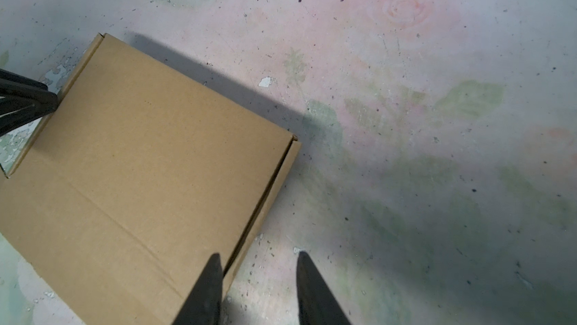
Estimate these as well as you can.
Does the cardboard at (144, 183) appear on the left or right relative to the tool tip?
left
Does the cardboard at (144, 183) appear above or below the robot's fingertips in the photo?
above
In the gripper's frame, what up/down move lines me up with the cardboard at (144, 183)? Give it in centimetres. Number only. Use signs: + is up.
-2.2
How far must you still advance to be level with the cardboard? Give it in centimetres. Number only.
7.7
